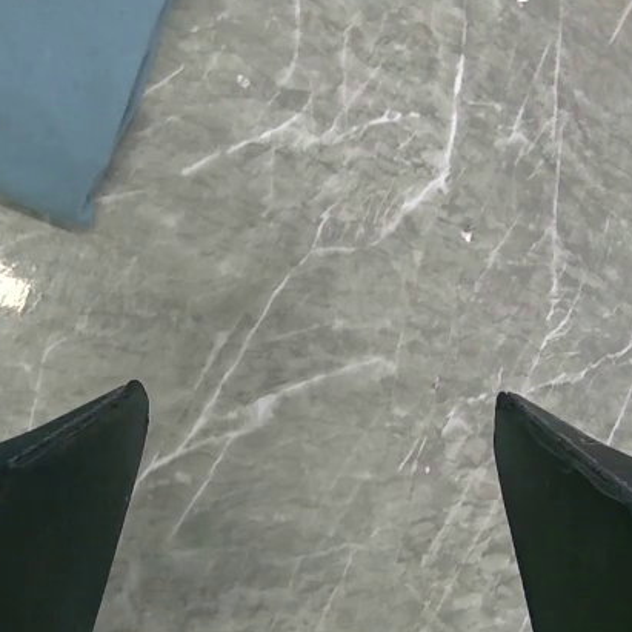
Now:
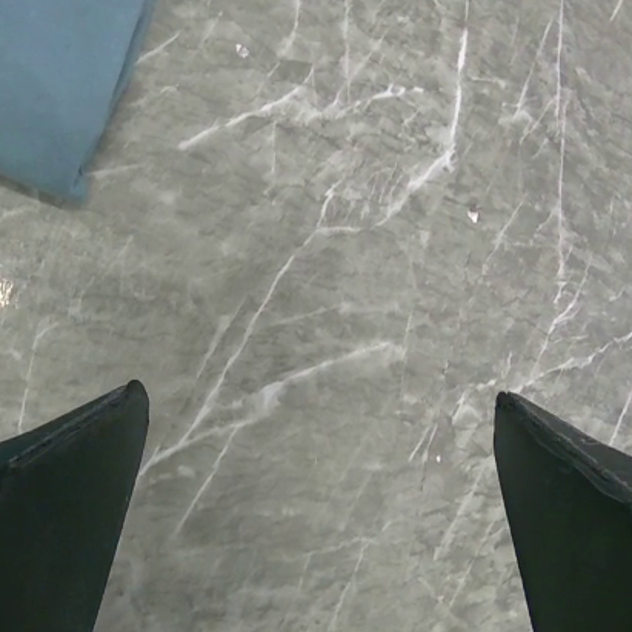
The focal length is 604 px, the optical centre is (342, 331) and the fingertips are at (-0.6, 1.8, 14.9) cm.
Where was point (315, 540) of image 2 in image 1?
[305, 545]
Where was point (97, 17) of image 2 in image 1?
[105, 58]
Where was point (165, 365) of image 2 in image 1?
[164, 377]
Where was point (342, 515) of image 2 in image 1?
[332, 522]
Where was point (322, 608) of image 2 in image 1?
[310, 609]
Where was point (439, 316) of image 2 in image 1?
[430, 332]
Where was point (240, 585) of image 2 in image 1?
[232, 585]
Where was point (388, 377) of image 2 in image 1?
[379, 391]
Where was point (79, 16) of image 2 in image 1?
[88, 57]
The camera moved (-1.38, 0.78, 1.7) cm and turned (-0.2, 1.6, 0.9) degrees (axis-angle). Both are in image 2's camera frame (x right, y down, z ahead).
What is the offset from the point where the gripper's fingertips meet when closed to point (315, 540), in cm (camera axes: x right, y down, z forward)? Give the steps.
Same point in image 1: (305, 545)
Lens distortion: small
Without the rotation = (305, 545) rotated by (0.2, -1.6, -0.9) degrees = (291, 544)
Disparity in x = 291 − 315 = -24 px
Pixels from centre = 291 − 342 = -51 px
Depth = (focal length × move right − pixels from centre × move ahead) / disparity = (604 × (-1.38) − (-51) × 1.7) / (-24) = (-833.52 − (-86.7)) / (-24) = -746.82 / (-24) = 31.1 cm
Right of the camera = (x − centre x) × depth / focal length = (315 − 342) × 31.1 / 604 = -1.4 cm
Down from the camera = (y − centre y) × depth / focal length = (540 − 331) × 31.1 / 604 = 10.8 cm
From the fingertips = (right, down, depth) − fingertips = (-1.4, 10.8, 31.1) − (-0.6, 1.8, 14.9) = (-0.8, 9.0, 16.2) cm
Between the fingers? no
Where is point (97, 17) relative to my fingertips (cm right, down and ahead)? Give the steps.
Same point in image 1: (105, 58)
Lens distortion: small
Without the rotation = (105, 58) rotated by (0.2, -1.6, -0.9) degrees = (81, 56)
Disparity in y = 56 − 17 = 39 px
Pixels from centre = 56 − 331 = -275 px
Depth = (focal length × move down − pixels from centre × move ahead) / disparity = (604 × 0.78 − (-275) × 1.7) / 39 = (471.12 − (-467.5)) / 39 = 938.62 / 39 = 24.1 cm
Right of the camera ≈ -9.9 cm
Down from the camera ≈ -12.7 cm
From the fingertips = (right, down, depth) − fingertips = (-9.9, -12.7, 24.1) − (-0.6, 1.8, 14.9) = (-9.3, -14.5, 9.2) cm
Between the fingers? no
